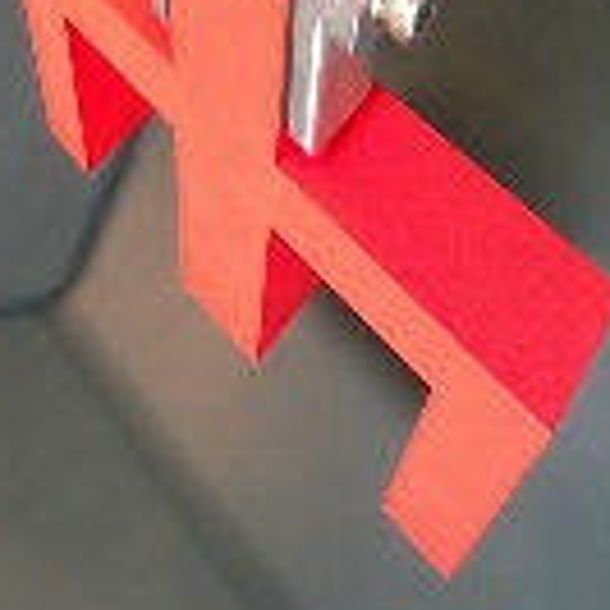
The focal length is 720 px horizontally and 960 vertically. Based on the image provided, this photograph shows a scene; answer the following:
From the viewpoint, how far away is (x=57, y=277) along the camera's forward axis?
0.51 metres

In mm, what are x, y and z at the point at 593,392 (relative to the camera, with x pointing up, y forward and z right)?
(-32, 388, 145)

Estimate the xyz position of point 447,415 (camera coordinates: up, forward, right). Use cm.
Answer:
(-1.5, 14.5, 2.7)

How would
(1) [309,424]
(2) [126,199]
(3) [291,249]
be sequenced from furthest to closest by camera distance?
(2) [126,199], (1) [309,424], (3) [291,249]

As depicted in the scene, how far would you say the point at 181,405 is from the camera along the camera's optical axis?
49.1 cm

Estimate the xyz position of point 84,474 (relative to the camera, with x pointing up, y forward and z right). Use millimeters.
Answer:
(-86, 485, -150)

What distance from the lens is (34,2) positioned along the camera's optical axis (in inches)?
7.18

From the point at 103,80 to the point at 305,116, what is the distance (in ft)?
0.31

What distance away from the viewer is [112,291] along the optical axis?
50.9cm

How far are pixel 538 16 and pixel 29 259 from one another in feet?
1.17

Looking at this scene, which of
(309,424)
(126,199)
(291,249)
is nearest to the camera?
(291,249)

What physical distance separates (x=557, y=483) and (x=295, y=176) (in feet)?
0.99

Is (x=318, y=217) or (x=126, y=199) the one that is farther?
(x=126, y=199)

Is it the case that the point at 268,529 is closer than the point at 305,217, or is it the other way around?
the point at 305,217

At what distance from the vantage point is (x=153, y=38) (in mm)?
154

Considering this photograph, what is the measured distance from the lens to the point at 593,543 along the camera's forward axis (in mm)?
394

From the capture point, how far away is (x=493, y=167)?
0.40 metres

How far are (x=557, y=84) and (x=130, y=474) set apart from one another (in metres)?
0.32

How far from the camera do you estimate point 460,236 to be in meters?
0.14

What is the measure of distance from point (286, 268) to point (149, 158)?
337 millimetres

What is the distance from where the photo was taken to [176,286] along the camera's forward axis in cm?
48.7

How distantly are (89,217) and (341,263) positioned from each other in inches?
15.71
